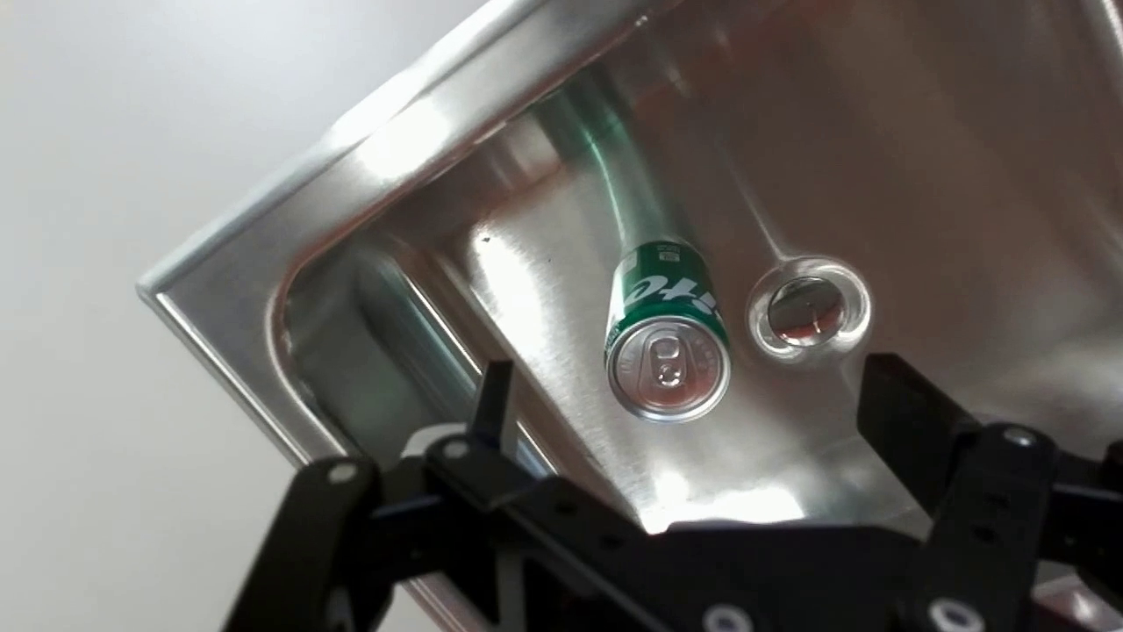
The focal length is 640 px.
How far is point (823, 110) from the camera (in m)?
0.32
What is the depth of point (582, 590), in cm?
8.1
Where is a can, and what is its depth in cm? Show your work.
Pixel: (664, 339)
Edge pixels: (606, 339), (723, 324)
Size in pixels = sqrt((723 - 606)^2 + (339 - 324)^2) = 118 px
Physical size ≈ 5.0 cm
Distance = focal length * physical size / size in pixels = 640 * 5.0 / 118 = 27.1 cm
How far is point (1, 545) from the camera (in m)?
0.40
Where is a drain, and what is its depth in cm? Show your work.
Pixel: (809, 304)
Edge pixels: (768, 311), (845, 311)
Size in pixels = 845 - 768 = 77 px
Physical size ≈ 4.3 cm
Distance = focal length * physical size / size in pixels = 640 * 4.3 / 77 = 35.7 cm
